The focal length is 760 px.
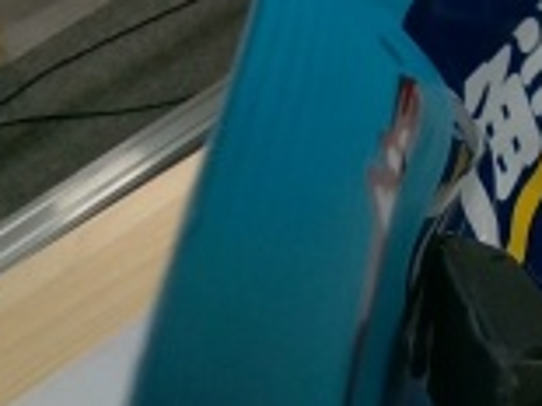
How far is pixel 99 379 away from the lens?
32.5cm

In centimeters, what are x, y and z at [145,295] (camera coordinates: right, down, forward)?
(-6.0, 4.5, 36.8)

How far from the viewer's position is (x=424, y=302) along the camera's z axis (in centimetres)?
9.2

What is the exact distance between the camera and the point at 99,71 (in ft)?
4.842

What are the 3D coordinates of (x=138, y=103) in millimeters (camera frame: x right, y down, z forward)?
(-241, -180, 1416)

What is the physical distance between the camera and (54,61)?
150.1 centimetres

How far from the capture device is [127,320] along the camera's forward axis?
14.14 inches

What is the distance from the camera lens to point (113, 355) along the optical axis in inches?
13.10

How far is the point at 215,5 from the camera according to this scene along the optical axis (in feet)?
5.249

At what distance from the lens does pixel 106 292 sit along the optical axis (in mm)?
372

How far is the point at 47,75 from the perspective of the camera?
4.844 ft
